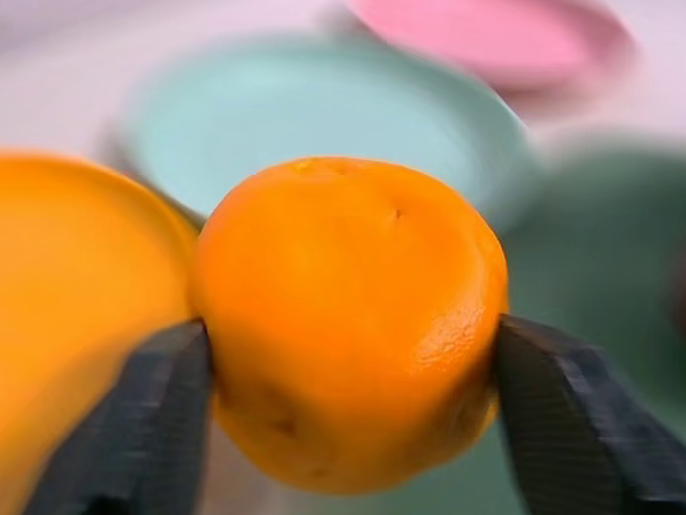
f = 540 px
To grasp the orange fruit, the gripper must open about 5.2 cm.
